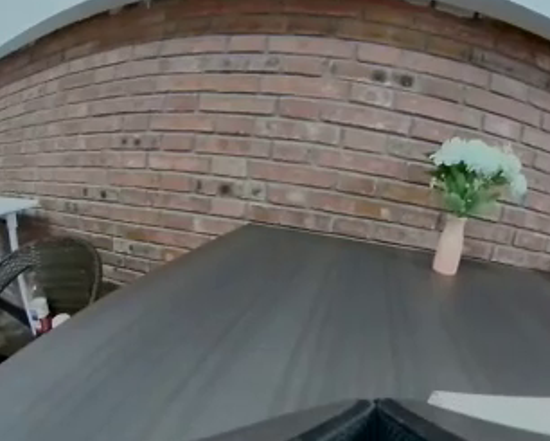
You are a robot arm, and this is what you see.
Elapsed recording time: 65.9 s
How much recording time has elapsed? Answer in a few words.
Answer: 65.9 seconds
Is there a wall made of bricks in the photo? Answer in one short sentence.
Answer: Yes, there is a brick wall behind the table.
Need depth of the spot at 520,418 from the camera. Answer in mm. Answer in JSON.
Answer: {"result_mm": 116}
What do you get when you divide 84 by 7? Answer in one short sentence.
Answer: Dividing 84 by 7 gives 12.
Length of the straight line joining the spot at 520,418 and point 532,351, in mm? Answer in JSON.
Answer: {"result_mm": 184}
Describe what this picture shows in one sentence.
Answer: A dark tabletop with a vase of white flowers stands against a brick wall, with a woven chair off to the left.
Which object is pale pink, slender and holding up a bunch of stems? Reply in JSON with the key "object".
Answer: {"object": "vase"}
Is point 148,71 less than 1500 mm out from the lens? Answer in JSON.
Answer: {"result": true}
